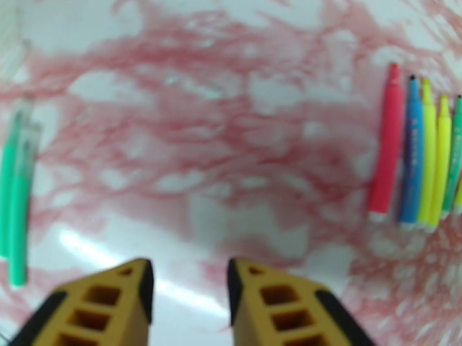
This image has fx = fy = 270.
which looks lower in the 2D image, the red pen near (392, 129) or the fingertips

the fingertips

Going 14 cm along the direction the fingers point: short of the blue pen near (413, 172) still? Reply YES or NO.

NO

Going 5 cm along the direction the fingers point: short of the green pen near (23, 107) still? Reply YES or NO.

YES

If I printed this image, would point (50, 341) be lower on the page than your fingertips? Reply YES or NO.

YES

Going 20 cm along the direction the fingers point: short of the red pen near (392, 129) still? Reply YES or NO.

NO

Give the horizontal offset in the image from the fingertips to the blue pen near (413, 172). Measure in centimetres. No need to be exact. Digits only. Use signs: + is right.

+16

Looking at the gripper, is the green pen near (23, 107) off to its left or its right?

left

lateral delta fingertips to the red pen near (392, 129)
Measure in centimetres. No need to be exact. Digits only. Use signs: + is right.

+14

